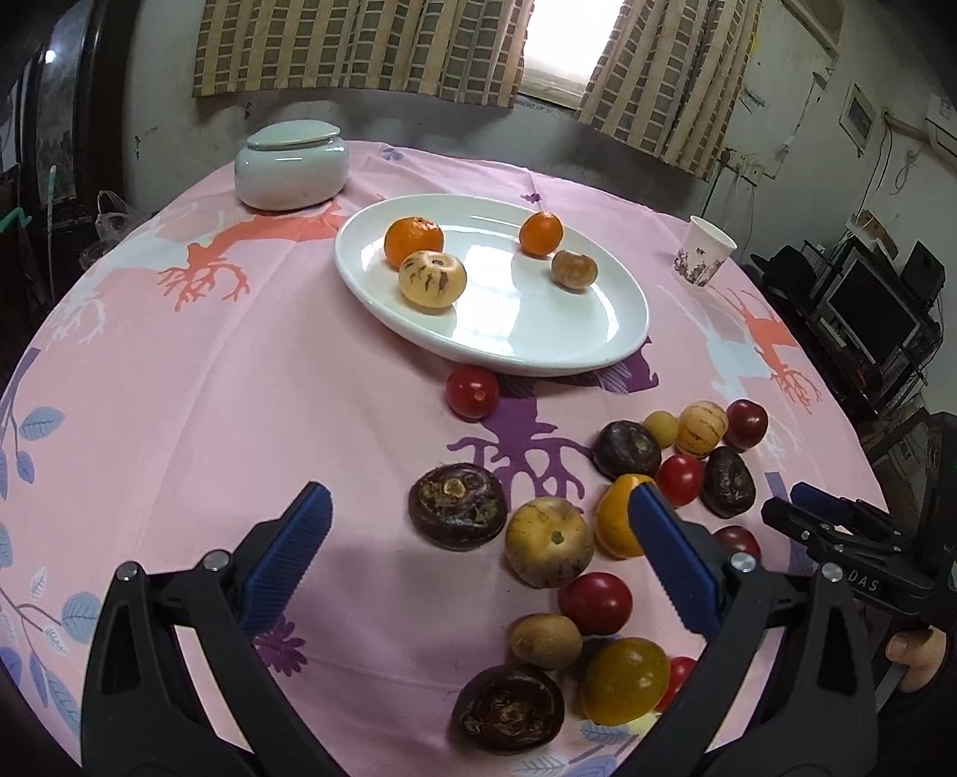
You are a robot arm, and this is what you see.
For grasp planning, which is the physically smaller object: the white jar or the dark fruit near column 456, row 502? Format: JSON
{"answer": "dark fruit"}
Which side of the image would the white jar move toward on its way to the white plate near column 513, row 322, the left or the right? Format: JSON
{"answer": "right"}
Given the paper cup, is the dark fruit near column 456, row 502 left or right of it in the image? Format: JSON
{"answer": "left"}
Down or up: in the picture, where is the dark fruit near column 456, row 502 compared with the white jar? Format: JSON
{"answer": "down"}
